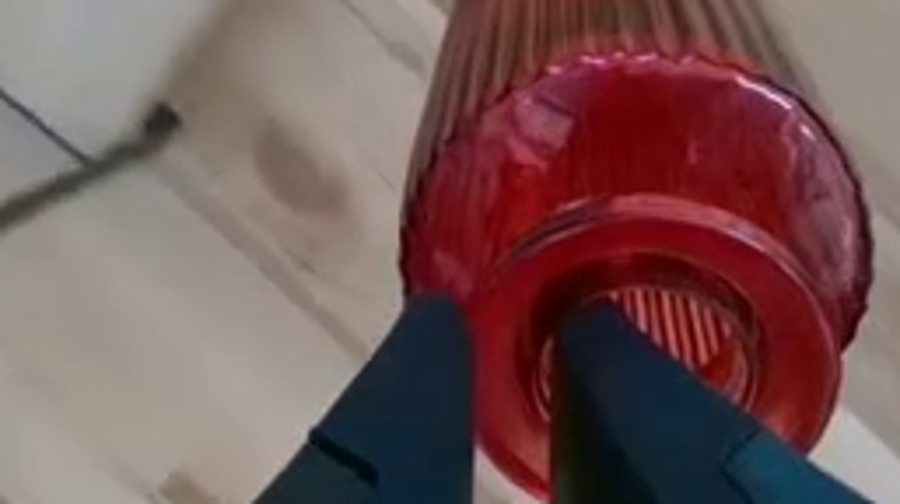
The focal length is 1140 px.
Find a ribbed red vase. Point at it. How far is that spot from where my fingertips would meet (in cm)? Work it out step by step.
Where the fingertips would meet: pixel (503, 345), depth: about 10.9 cm
Ribbed red vase: pixel (632, 180), depth: about 11.6 cm
Forward = object depth - fingertip depth = 11.6 - 10.9 = 0.7 cm
Right of the fingertips: about 1.4 cm
Down from the fingertips: about -1.6 cm
Distance = sqrt(forward^2 + right^2 + down^2) = sqrt(0.7^2 + 1.4^2 + (-1.6)^2) = 2.2 cm
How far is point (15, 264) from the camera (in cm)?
36.1
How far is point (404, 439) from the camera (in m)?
0.074
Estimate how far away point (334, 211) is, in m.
0.336
